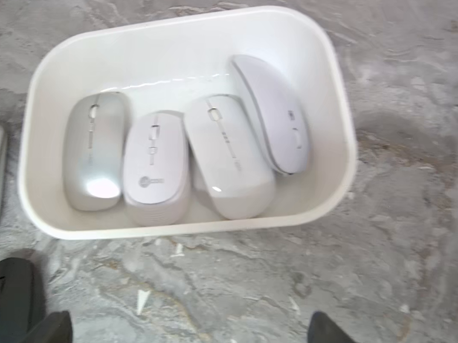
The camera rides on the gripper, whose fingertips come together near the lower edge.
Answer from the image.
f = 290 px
the black oval mouse forward separation from the gripper tips along the tool axis (centimetres) ... 9.0
the shallow white plastic storage box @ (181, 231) forward separation from the gripper tips along the tool axis (centimetres) ... 9.5
the black oval mouse L-R distance from jaws (centimetres) ... left by 15.1
the shallow white plastic storage box lateral position vs fingertips (centimetres) ... left by 0.6
